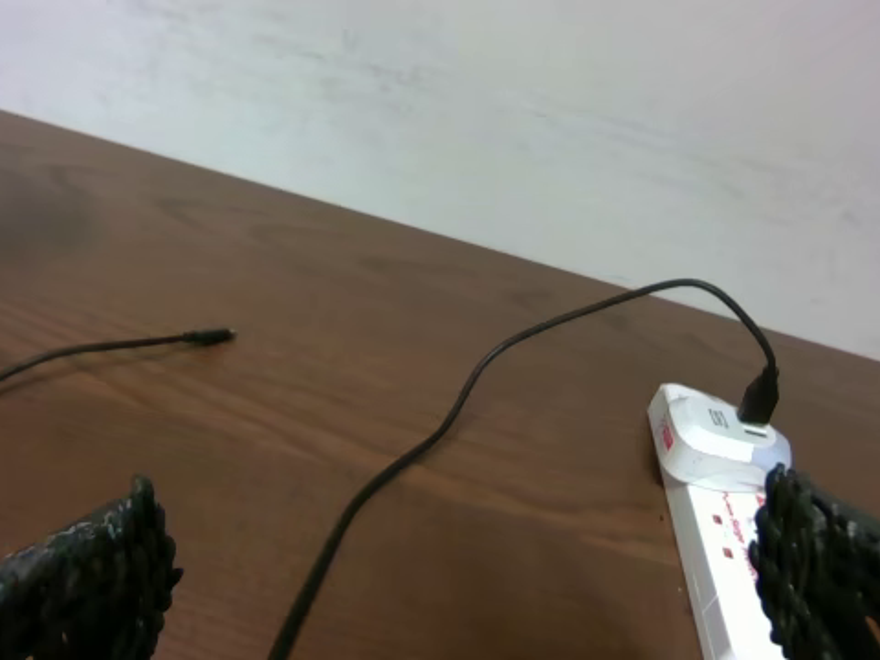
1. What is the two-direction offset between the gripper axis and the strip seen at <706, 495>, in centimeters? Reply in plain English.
To line the gripper up with the strip seen at <706, 495> in its own frame, it should move 14.3 centimetres to the right and 15.5 centimetres down.
